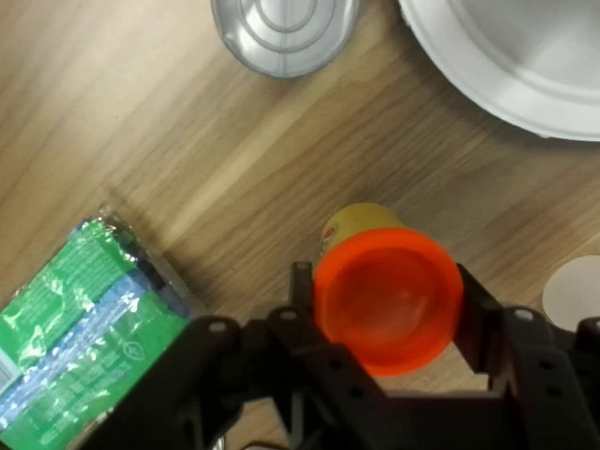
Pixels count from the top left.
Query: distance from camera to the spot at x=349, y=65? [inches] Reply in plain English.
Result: The estimated depth of the spot at x=349, y=65 from the camera is 8.0in.
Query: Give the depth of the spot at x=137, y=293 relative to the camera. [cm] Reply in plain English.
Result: From the viewpoint of this photo, the spot at x=137, y=293 is 20.6cm away.
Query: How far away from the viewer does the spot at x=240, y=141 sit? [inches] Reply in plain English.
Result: Looking through the camera, the spot at x=240, y=141 is about 8.5in away.
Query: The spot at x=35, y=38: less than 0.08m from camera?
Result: No
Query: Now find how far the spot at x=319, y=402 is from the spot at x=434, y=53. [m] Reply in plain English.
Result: A string stretched from the spot at x=434, y=53 to the spot at x=319, y=402 would measure 0.151m.
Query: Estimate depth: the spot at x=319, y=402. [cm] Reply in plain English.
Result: Looking through the camera, the spot at x=319, y=402 is about 8.8cm away.
